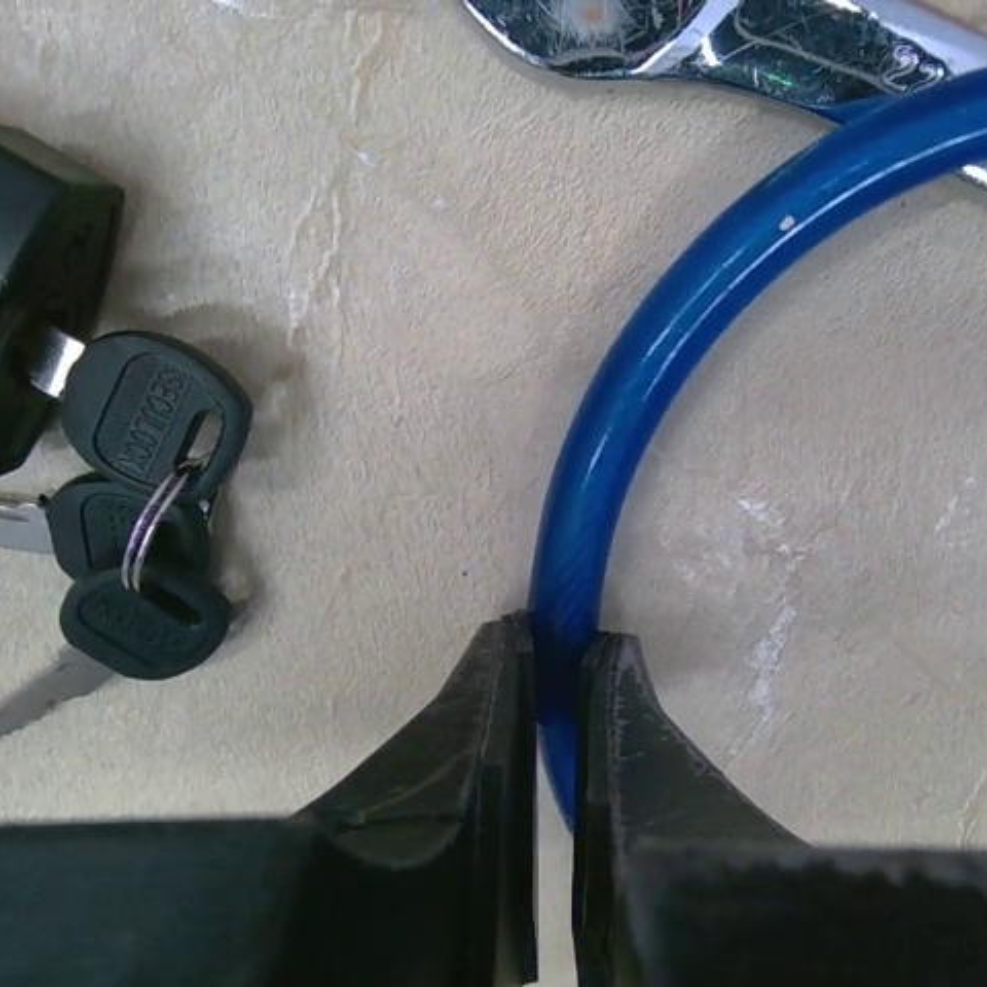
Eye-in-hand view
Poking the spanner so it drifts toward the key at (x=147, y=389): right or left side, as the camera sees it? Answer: Right
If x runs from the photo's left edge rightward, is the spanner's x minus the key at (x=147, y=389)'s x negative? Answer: No
